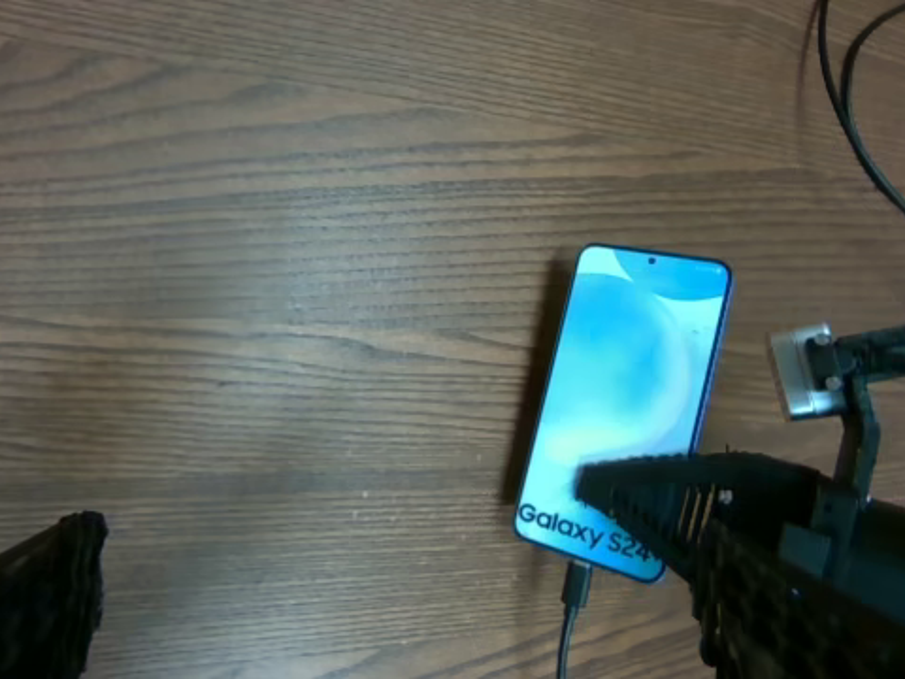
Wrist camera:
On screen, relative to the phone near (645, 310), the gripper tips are lower.
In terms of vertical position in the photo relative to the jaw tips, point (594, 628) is further down.
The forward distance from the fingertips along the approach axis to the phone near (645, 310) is 21.0 centimeters.
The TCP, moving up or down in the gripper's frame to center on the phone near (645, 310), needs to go 4.8 centimeters down.
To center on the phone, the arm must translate right.
